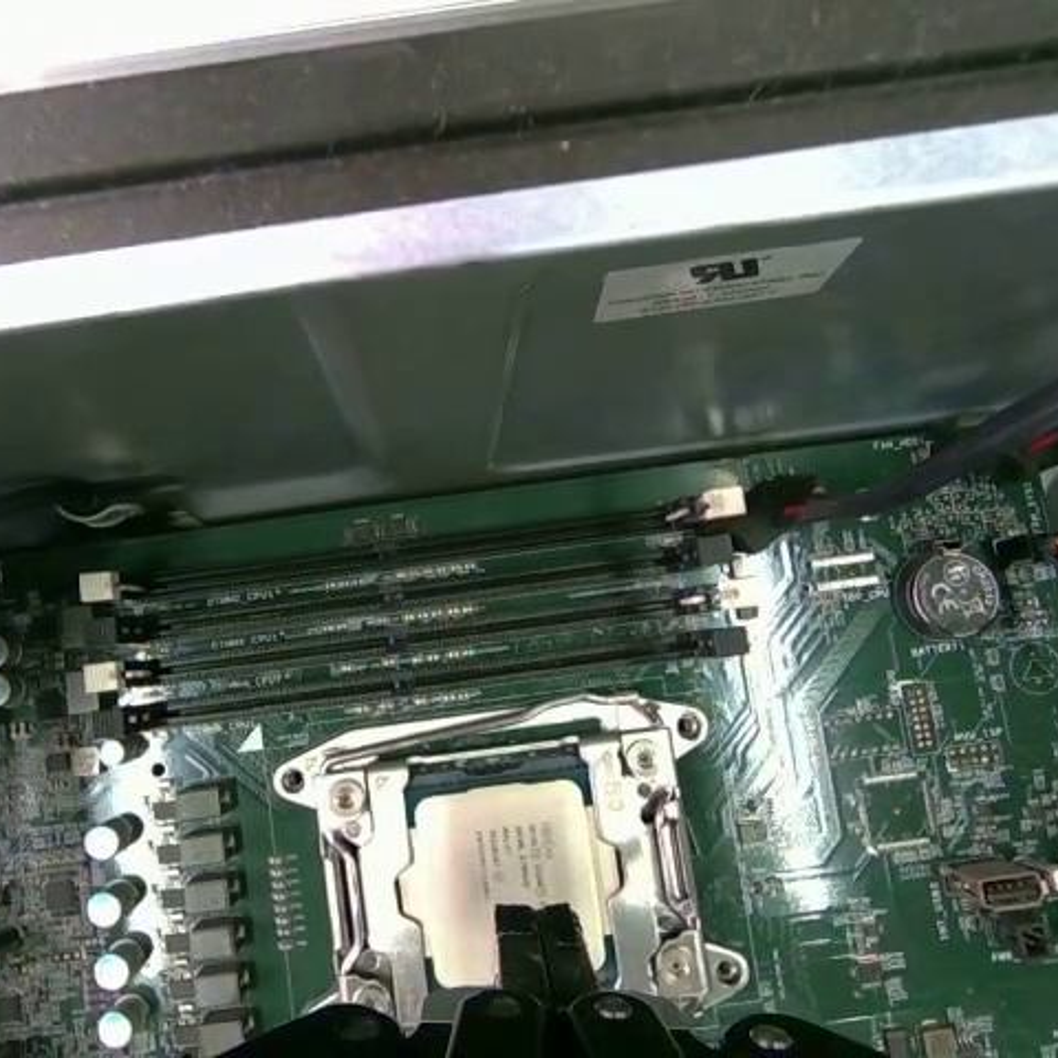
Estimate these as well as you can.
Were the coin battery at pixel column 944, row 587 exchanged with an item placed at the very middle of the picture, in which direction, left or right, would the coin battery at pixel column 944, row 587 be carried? left
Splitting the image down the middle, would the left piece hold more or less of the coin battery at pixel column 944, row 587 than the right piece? less
